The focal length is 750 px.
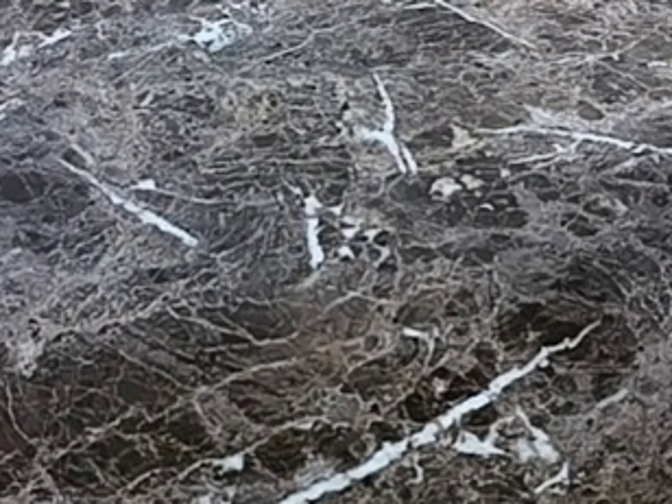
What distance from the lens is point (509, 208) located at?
1.187 ft

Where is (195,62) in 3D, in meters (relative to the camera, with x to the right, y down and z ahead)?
(-0.077, -0.102, 0.394)

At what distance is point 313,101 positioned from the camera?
38.8cm

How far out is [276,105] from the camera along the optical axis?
38.4 centimetres

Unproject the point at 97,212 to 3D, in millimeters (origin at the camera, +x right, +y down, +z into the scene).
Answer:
(-111, -17, 336)

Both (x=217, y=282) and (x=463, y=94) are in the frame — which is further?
(x=463, y=94)

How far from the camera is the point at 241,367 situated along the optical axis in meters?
0.302

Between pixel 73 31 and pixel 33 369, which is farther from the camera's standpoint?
pixel 73 31

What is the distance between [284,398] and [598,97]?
258 millimetres

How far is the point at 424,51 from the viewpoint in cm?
41.9

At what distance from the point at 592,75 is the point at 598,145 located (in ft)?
0.192

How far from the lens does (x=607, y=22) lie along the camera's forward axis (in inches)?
17.99

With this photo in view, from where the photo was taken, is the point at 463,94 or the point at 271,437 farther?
the point at 463,94

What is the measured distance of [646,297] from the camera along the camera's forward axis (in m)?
0.341

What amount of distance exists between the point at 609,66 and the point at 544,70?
4.9 cm

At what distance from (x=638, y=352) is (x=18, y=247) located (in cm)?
28.7

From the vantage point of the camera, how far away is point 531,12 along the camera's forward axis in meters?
0.453

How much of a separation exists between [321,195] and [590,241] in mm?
134

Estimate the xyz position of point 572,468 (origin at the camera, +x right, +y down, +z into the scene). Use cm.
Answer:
(9.7, 9.0, 29.1)

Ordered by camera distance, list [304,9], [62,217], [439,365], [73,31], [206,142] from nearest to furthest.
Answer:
[439,365], [62,217], [206,142], [73,31], [304,9]

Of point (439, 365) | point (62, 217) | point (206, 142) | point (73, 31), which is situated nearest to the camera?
point (439, 365)

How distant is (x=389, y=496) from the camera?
279mm

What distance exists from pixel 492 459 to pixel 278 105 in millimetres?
207
